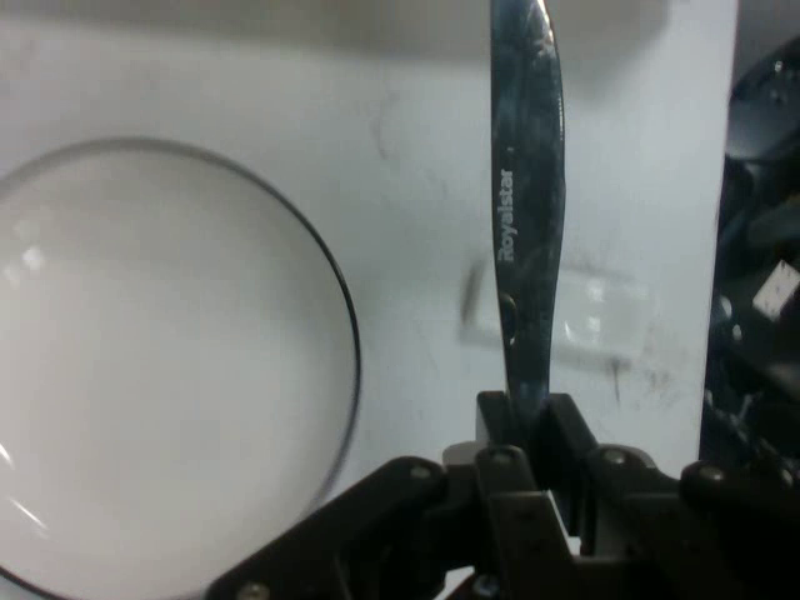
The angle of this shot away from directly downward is 7 deg.
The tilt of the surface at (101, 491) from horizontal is 2 deg.
